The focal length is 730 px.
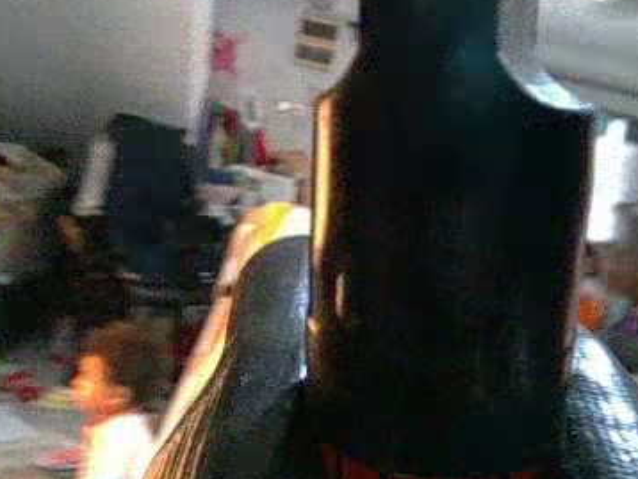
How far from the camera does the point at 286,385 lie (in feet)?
0.215

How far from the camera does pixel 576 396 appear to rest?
6.5cm

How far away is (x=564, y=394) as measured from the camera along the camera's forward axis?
60mm

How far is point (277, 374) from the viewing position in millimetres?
66

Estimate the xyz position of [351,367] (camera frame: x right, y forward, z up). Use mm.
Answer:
(3, 58, -10)

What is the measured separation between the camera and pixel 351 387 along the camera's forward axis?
59 mm

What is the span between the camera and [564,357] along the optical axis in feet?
0.193

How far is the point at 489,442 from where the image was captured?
5.7cm

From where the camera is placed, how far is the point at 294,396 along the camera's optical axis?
6.5 centimetres

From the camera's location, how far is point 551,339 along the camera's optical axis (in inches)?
2.25
